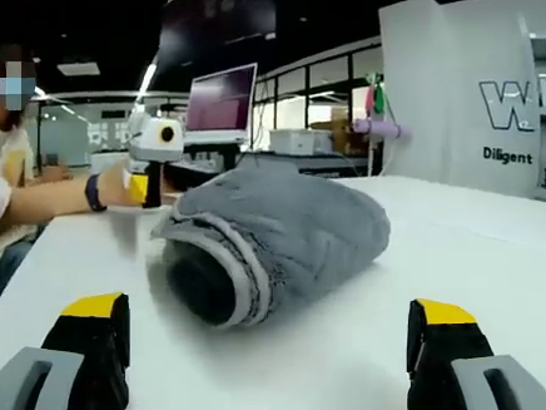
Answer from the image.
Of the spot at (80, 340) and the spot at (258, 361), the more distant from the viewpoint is the spot at (258, 361).
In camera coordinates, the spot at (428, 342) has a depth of 7.0 cm.
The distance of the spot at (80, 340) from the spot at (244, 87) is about 83.0 cm.
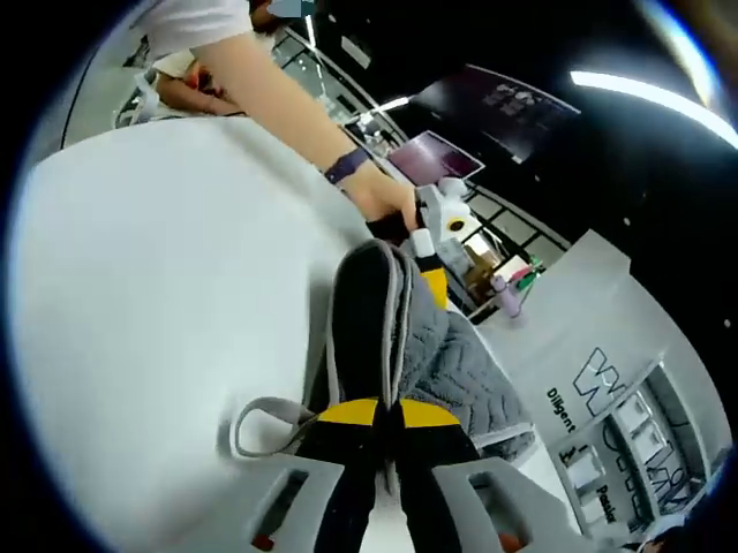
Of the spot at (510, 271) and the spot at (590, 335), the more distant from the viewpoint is the spot at (510, 271).
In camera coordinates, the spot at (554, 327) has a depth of 209.2 cm.
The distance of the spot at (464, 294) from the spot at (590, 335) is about 152.0 cm.
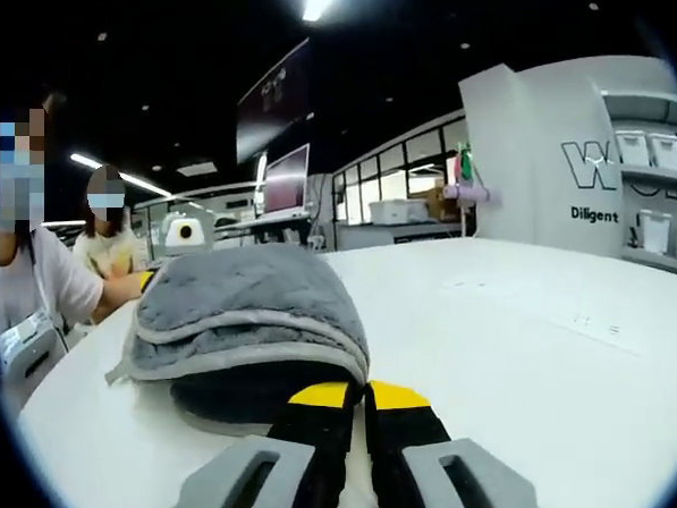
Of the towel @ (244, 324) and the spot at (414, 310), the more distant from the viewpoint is the spot at (414, 310).
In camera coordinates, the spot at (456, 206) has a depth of 256.0 cm.
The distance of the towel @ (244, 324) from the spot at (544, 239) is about 258.6 cm.
